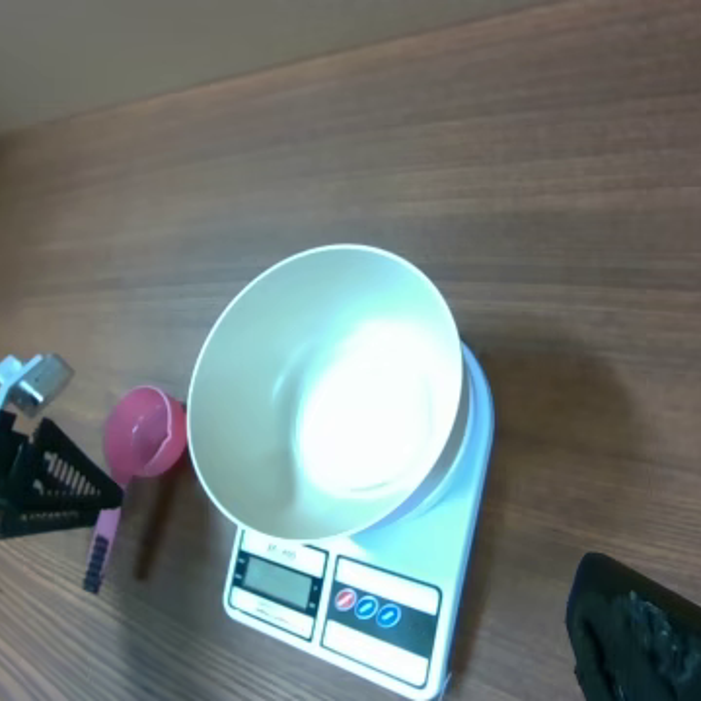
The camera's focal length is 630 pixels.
Find the gripper displacement, left-right and up-down in the camera view, that aligns it with the scale at <353, 596>. Give it in metres. Reply in plain English.
Shift it 0.050 m to the right and 0.216 m down.
my fingertips and the small pink plastic scoop at <145, 427>: how far apart (metres)? Reply in plain English.
It measures 0.432 m.
Please estimate how far the scale at <353, 596> lies ahead of the gripper tips along its pointing axis. Give it in metres. Reply in plain English.
The scale at <353, 596> is 0.207 m ahead.
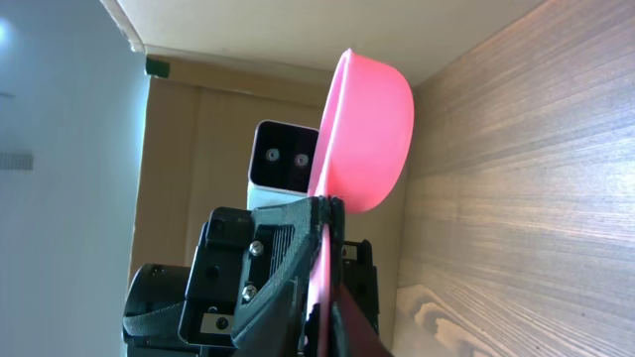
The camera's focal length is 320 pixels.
Find the gripper displacement, left-right and up-down in the camera view, that aligns it with the small pink plastic scoop at <364, 137>. Give it in metres. Reply in plain English.
Shift it 0.018 m to the right and 0.036 m up.
Please estimate how far the small pink plastic scoop at <364, 137> lies ahead of the gripper tips along its pointing axis. Give it in metres. Reply in plain English.
The small pink plastic scoop at <364, 137> is 0.040 m ahead.
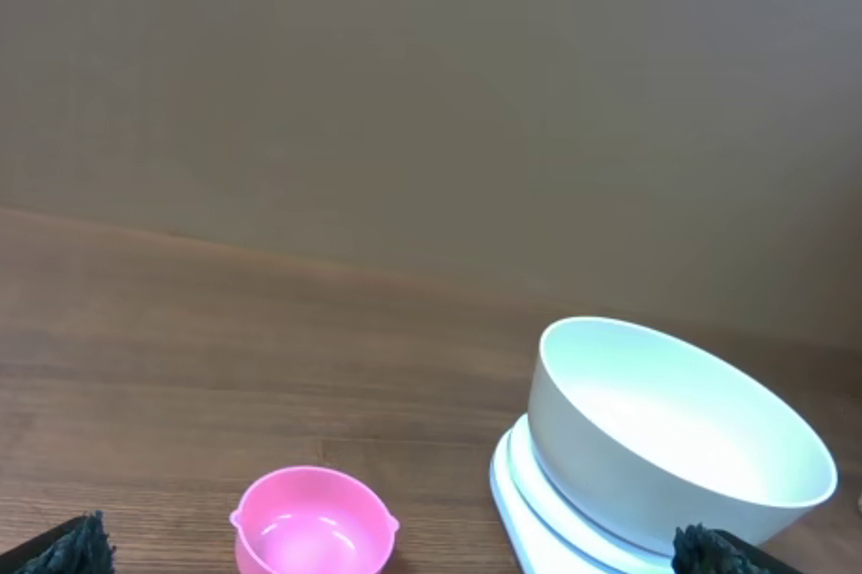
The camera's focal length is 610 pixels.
Please estimate how far the small pink plastic scoop at <314, 522> lies ahead of the gripper tips along its pointing axis. Give it in metres. Reply in plain English.
The small pink plastic scoop at <314, 522> is 0.168 m ahead.
